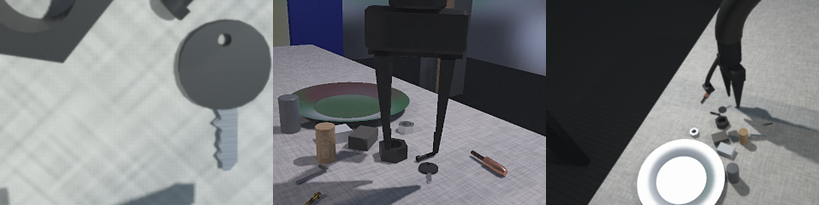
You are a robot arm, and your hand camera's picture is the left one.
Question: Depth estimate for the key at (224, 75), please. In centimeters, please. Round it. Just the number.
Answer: 15

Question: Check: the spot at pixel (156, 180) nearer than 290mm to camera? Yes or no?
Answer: yes

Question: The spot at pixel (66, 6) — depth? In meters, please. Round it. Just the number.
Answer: 0.15

